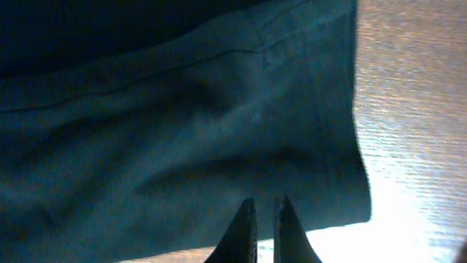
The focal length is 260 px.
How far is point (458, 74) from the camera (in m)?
0.144
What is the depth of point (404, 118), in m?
0.149
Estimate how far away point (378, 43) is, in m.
0.140
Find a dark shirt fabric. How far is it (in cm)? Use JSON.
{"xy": [194, 123], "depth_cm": 14.1}
